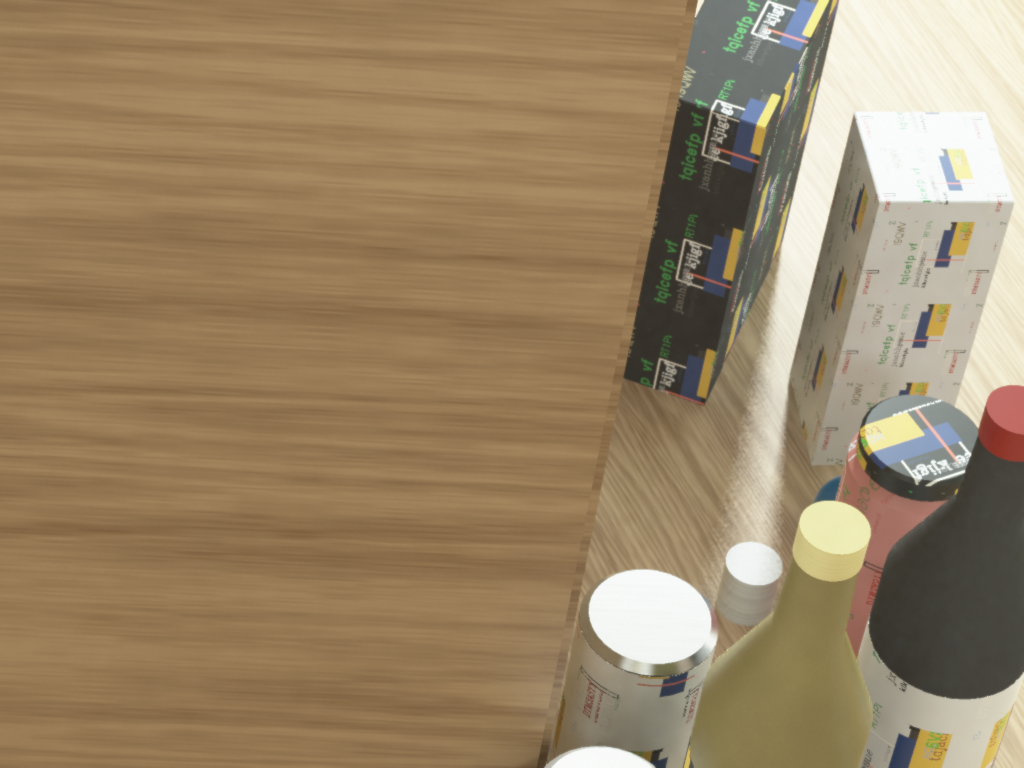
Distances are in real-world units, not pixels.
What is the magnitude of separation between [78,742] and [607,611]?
25.6 cm

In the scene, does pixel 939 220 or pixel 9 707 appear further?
pixel 939 220

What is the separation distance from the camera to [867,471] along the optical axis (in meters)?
1.76

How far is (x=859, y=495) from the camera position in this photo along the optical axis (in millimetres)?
1765

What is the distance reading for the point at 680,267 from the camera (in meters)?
1.91

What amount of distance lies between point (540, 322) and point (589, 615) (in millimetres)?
279

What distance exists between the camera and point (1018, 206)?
2.12 m

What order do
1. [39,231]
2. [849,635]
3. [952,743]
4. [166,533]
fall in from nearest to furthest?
[39,231] → [166,533] → [952,743] → [849,635]

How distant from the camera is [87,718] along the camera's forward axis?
161.5cm

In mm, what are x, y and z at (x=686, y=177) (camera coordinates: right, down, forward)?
(90, -107, 1871)

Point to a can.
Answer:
(637, 667)

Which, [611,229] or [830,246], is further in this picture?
[830,246]

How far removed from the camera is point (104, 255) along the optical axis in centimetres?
141.4

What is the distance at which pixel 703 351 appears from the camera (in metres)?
1.95

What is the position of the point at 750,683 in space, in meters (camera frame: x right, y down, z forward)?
(0.103, 0.129, 1.556)

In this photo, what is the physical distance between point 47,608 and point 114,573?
0.04 meters

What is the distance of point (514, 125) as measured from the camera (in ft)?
4.51

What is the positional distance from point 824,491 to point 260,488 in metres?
0.47

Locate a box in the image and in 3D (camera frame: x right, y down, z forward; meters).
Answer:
(899, 270), at (0.198, -0.058, 1.852)
